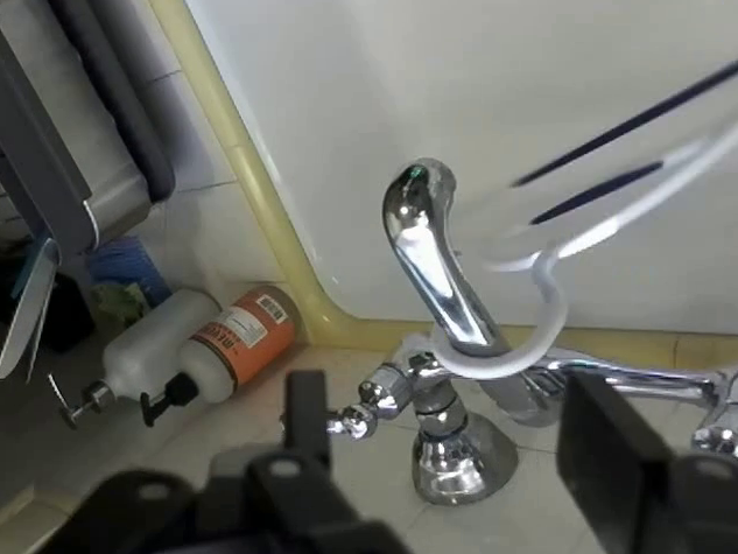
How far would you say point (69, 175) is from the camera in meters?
0.734

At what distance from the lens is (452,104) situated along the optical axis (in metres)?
0.824

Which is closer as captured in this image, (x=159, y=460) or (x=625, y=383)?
(x=625, y=383)

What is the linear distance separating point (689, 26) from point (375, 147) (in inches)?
11.84

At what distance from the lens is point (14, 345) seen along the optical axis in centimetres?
73.9

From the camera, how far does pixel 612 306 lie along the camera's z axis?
641 mm

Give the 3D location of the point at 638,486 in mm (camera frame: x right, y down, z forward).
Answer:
(41, 33, 136)

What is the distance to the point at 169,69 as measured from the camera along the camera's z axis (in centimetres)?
76.9

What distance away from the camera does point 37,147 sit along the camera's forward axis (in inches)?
28.11

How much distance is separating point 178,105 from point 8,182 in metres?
0.169

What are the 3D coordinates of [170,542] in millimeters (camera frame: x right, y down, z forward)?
(-25, 34, 105)

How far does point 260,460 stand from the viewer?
0.125 m

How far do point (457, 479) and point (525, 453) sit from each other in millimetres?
51

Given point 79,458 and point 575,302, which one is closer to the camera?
point 575,302

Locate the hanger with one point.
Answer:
(535, 351)

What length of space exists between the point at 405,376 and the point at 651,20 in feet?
1.134

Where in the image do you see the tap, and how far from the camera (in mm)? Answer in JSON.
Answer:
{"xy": [445, 273], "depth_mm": 380}

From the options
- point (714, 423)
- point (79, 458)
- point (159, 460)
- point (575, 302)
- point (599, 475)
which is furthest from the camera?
point (79, 458)

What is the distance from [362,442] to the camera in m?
0.663
